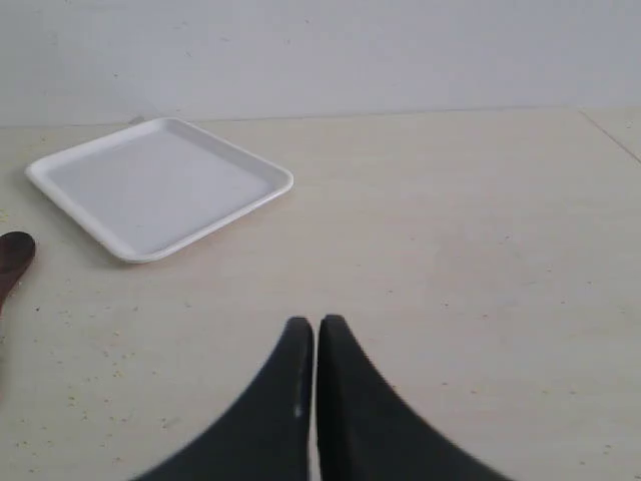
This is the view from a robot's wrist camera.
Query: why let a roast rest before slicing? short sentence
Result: Resting helps the meat hold on to its juices when it's cut.
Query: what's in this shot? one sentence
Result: A wooden-looking surface with an empty white tray at the back left, part of a dark brown rounded object at the left edge, and two dark gripper fingers at the bottom.
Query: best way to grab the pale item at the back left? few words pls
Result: Pinch it by the raised rim.
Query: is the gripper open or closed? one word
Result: Closed
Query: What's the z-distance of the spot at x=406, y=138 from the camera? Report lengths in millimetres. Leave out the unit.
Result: 614
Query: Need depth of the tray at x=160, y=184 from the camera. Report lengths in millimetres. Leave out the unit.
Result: 531
